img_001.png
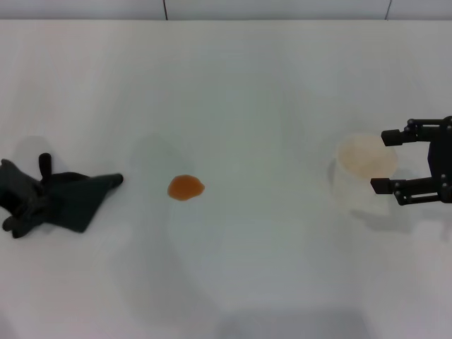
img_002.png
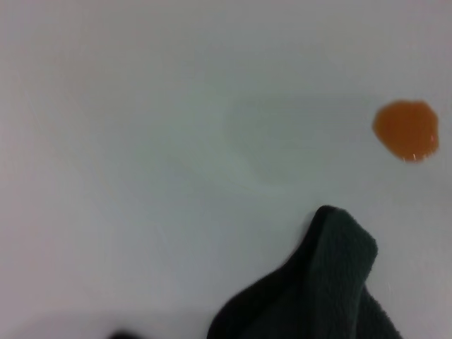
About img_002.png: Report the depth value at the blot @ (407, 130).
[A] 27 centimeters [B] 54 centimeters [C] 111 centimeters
[A] 27 centimeters

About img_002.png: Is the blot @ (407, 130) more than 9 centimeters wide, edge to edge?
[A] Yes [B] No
[B] No

